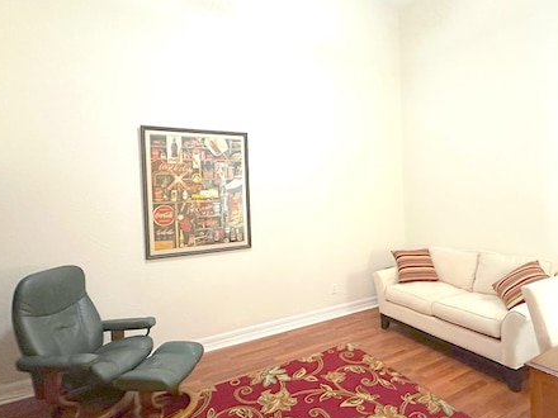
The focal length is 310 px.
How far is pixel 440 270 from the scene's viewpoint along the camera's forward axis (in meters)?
3.33

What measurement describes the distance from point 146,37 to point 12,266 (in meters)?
2.14

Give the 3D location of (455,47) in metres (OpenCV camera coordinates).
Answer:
(2.06, -1.87, 3.33)

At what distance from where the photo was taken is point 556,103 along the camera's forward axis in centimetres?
248

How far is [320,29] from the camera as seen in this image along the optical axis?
11.7 ft

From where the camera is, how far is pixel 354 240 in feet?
12.7

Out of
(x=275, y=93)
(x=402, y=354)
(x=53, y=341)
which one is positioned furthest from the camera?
(x=275, y=93)

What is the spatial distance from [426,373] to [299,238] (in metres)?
1.77

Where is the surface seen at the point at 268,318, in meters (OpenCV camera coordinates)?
(-0.08, 1.17, 3.41)

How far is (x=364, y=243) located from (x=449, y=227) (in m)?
1.05

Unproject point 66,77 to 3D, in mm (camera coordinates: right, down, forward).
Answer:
(-1658, -1051, 2667)

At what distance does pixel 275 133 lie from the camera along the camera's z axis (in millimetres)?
3381

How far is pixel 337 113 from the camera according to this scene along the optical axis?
3711 mm

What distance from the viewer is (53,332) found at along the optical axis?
229 cm

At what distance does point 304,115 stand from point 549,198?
101 inches

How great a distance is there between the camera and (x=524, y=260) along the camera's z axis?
104 inches

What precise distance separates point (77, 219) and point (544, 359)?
10.4 feet

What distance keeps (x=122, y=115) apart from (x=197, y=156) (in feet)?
2.23

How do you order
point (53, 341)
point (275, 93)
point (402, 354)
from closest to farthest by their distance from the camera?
1. point (53, 341)
2. point (402, 354)
3. point (275, 93)

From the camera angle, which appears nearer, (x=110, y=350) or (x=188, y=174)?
(x=110, y=350)

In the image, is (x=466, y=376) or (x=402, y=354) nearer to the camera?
(x=466, y=376)

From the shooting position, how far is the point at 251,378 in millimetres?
2581

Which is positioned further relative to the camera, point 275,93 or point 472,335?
point 275,93
